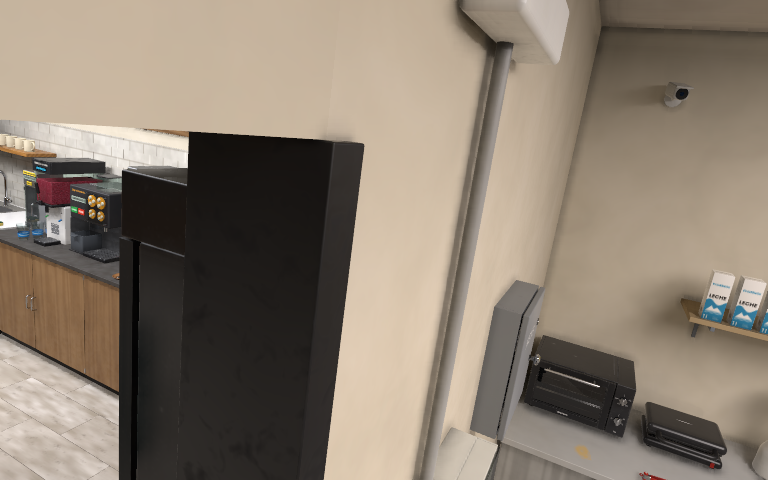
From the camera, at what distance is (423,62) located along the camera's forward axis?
0.477 m

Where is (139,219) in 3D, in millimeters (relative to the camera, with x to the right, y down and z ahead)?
(-529, -44, 1022)

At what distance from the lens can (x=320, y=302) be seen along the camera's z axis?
372 millimetres

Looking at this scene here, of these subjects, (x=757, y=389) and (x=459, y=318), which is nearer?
(x=459, y=318)

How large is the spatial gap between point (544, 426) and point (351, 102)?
2.148 metres

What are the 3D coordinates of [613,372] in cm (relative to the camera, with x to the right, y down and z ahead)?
(106.0, 61.2, 218.2)

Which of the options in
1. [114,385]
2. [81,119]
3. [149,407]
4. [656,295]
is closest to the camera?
[81,119]

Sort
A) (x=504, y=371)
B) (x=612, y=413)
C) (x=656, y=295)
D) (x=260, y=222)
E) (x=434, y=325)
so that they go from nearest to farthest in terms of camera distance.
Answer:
(x=260, y=222), (x=434, y=325), (x=504, y=371), (x=612, y=413), (x=656, y=295)

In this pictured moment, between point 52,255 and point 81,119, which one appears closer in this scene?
point 81,119

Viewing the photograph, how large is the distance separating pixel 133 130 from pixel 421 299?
376.5cm

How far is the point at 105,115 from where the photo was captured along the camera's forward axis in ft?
0.648

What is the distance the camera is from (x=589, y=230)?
7.760ft

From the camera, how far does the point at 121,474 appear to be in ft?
3.939

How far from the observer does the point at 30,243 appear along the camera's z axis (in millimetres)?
3587

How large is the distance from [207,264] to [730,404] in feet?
8.665

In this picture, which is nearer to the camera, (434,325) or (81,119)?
(81,119)

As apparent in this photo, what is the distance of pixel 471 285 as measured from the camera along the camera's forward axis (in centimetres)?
91.1

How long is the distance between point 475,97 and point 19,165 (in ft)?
17.033

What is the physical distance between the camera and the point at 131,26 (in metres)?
0.199

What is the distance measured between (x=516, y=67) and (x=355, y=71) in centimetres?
57.5

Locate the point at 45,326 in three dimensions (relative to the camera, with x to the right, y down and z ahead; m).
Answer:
(-2.545, 0.650, 3.552)

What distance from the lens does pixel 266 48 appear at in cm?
27.3

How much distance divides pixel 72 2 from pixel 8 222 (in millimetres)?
4885
